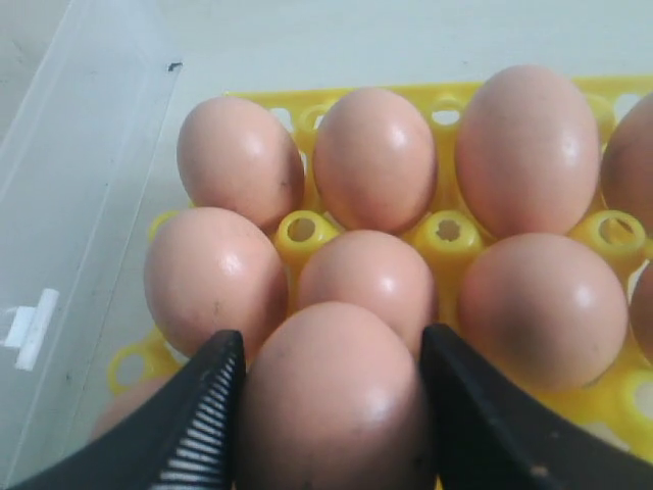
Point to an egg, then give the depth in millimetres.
(332,413), 86 millimeters

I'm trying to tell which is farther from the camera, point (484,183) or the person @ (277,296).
Person not visible

